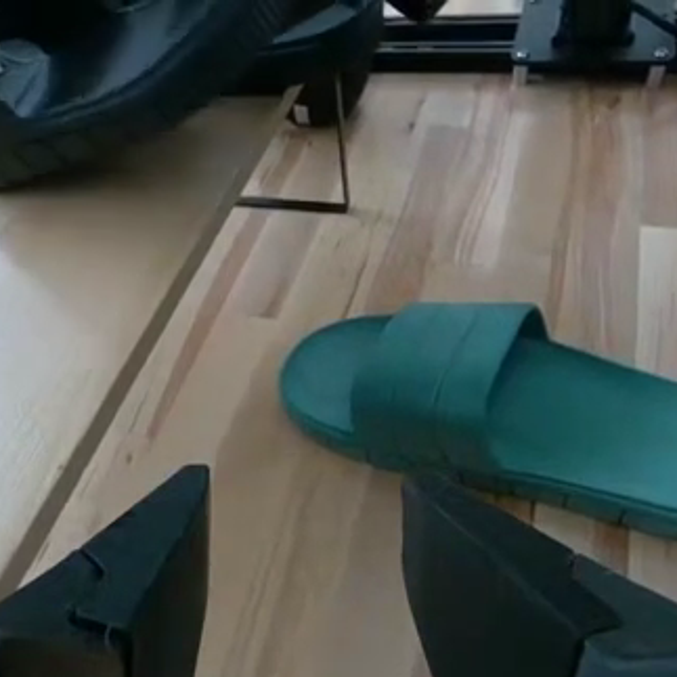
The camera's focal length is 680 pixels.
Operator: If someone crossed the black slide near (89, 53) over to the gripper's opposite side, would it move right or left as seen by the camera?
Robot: right
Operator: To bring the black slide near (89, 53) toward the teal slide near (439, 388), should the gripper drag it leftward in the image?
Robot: no
